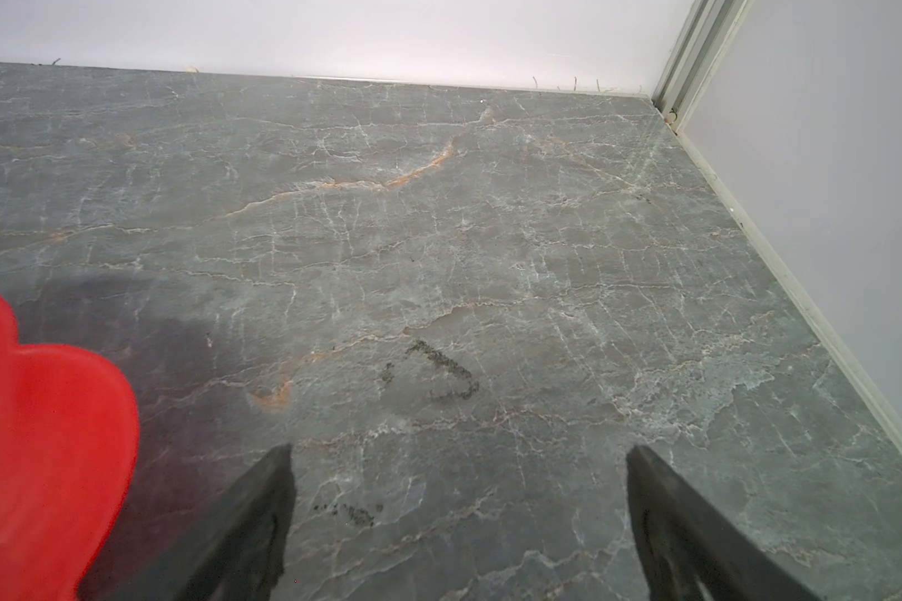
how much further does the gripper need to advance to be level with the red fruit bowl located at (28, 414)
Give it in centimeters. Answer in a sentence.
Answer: Ignoring sideways offset, the red fruit bowl located at (28, 414) is ahead of the fingertips along the tool axis by 3.5 centimeters.
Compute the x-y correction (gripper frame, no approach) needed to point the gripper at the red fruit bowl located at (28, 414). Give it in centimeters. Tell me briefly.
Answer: It's 15.2 centimeters to the left and 2.0 centimeters down.
